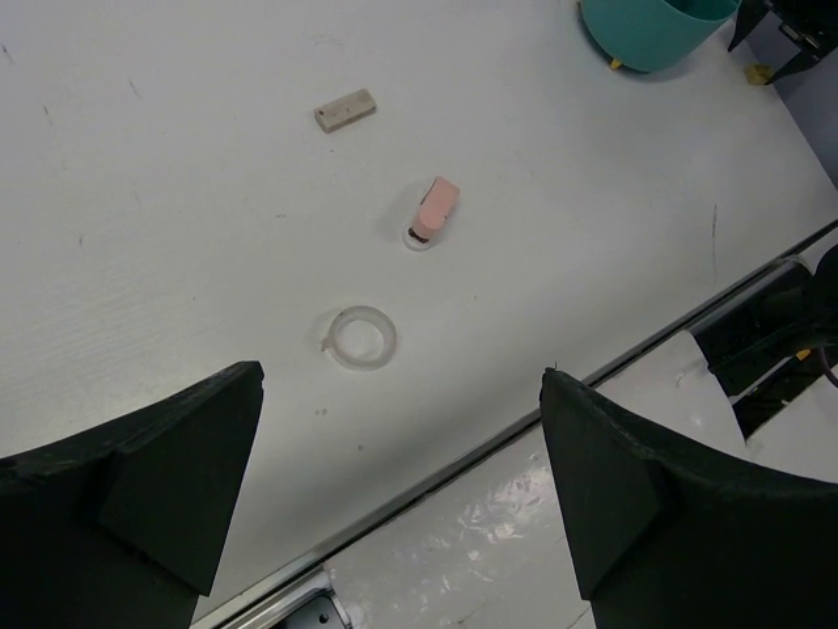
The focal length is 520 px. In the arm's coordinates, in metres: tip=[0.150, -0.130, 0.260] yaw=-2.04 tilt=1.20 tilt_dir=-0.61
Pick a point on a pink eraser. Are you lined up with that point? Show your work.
Pink eraser: at (437, 203)
Spot straight below the gripper: (303, 434)
Gap right in the image ≈ 0.092 m
Gap up in the image ≈ 0.185 m
Image right, in the arm's axes = (cos(yaw), sin(yaw)) = (cos(-2.04), sin(-2.04)) = (-0.452, -0.892)
Image up, in the arm's axes = (-sin(yaw), cos(yaw)) = (0.892, -0.452)
Move = gap right × image right + gap up × image up = 0.092 × (-0.452, -0.892) + 0.185 × (0.892, -0.452) = (0.123, -0.166) m
Target = tip + move = (0.150, -0.130) + (0.123, -0.166) = (0.273, -0.296) m
Length of the move = √(0.123² + (-0.166)²) = 0.207 m
Lined up (within 0.02 m)? 0.207 ≥ 0.02, so no
